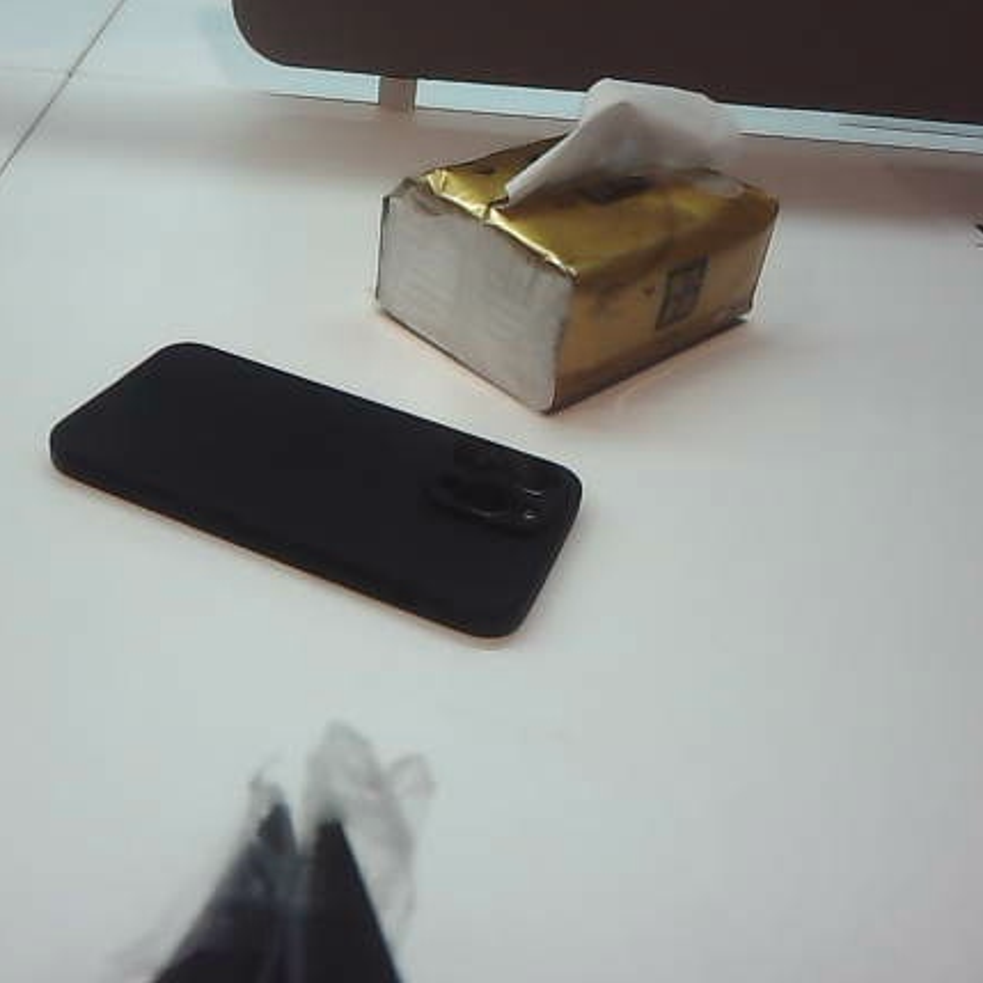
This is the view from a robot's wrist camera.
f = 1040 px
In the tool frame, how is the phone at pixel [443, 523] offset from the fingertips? Right: 0.020 meters, then down: 0.096 meters, then forward: 0.196 meters
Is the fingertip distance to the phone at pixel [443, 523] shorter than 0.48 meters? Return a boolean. True
